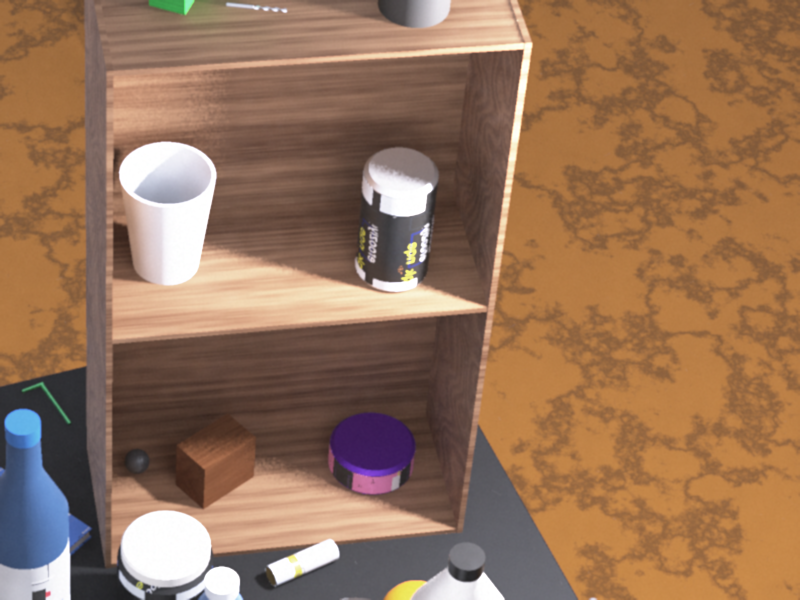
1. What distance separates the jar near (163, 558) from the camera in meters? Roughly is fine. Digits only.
2.5
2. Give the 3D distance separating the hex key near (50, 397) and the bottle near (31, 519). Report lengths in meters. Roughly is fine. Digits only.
0.4
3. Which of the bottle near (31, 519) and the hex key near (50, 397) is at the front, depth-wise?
bottle
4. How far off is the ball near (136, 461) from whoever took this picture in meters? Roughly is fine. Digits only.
2.7
